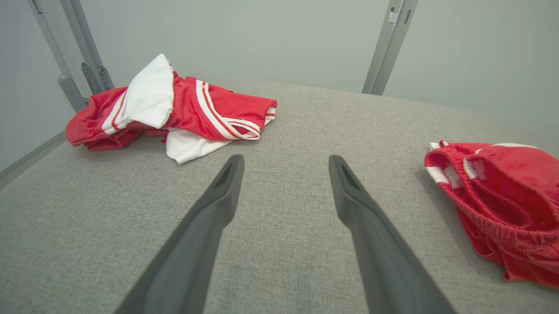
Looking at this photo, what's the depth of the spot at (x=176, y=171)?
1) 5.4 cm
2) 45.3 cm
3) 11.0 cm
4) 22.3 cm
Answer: 4
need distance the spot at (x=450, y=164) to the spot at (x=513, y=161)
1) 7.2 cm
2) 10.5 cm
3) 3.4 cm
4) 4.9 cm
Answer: 1
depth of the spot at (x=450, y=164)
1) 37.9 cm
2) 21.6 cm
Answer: 2
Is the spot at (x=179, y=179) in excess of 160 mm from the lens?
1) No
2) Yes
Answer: 2
